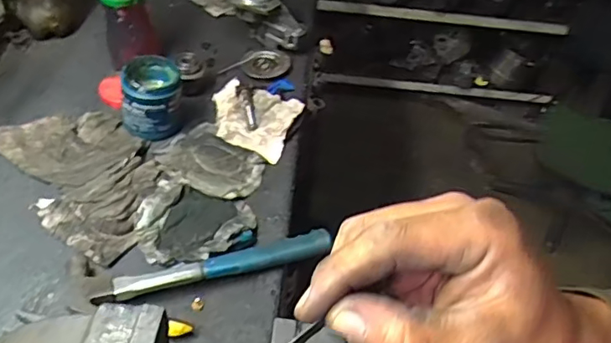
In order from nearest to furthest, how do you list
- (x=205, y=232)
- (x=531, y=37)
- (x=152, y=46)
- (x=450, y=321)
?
1. (x=450, y=321)
2. (x=205, y=232)
3. (x=152, y=46)
4. (x=531, y=37)

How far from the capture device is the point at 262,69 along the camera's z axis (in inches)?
42.55

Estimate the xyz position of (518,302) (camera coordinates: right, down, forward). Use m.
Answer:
(0.087, 0.054, 0.227)

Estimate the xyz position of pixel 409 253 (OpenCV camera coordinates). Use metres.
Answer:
(0.042, 0.033, 0.221)

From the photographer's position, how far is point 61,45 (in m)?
1.075

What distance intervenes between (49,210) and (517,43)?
2.125m

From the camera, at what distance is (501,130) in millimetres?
2499

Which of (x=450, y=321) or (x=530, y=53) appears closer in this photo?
(x=450, y=321)

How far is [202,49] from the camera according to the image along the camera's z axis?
111.8 cm

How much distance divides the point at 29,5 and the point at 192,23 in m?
0.311

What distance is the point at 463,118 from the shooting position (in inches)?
100.81

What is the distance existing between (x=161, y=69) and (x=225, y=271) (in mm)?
386

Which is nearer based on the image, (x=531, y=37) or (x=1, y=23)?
(x=1, y=23)

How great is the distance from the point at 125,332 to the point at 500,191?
6.893 ft

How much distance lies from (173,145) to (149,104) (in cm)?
8.3

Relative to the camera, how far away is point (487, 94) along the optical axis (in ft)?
8.242

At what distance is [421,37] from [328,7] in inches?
18.27

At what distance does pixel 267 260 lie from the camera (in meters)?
0.727

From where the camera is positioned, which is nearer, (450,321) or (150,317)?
(450,321)

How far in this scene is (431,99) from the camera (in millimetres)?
2548

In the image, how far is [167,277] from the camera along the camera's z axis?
0.684 metres

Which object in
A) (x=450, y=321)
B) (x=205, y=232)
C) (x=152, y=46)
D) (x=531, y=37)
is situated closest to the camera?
(x=450, y=321)

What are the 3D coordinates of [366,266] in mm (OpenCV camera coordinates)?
(25, 38, 221)
